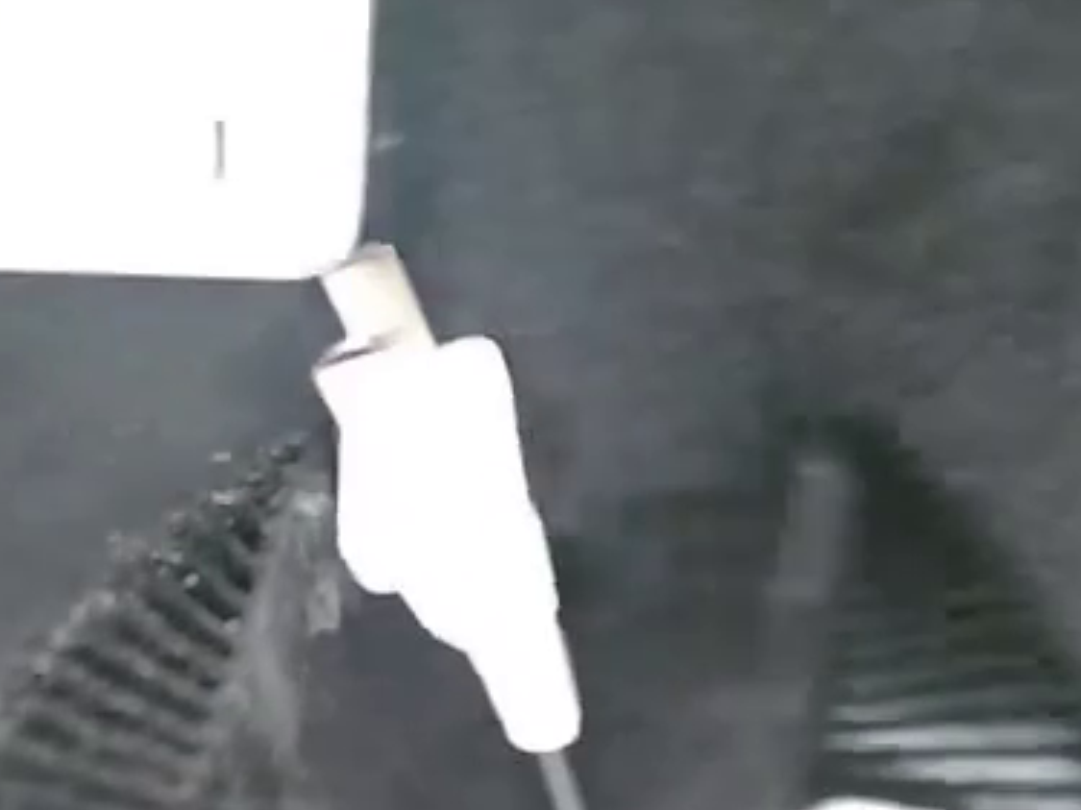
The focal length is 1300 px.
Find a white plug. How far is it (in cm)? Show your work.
Pixel: (430, 494)
Edges: (339, 526), (530, 484)
Apparent size = sqrt((530 - 339)^2 + (526 - 484)^2) = 196 px
Real size ≈ 1.8 cm
Depth = focal length * real size / apparent size = 1300 * 1.8 / 196 = 11.9 cm
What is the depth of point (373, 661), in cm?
13.3
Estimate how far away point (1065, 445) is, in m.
0.123
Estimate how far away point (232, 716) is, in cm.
9.2
